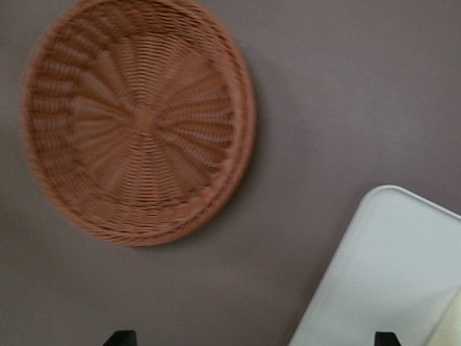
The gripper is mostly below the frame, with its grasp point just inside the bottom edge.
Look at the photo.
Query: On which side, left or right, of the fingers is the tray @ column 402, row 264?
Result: Right, judging by the image.
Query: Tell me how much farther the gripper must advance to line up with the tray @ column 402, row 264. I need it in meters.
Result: Around 0.305 m forward.
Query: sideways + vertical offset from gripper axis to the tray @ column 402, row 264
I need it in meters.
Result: Shift 0.147 m right and 0.066 m down.
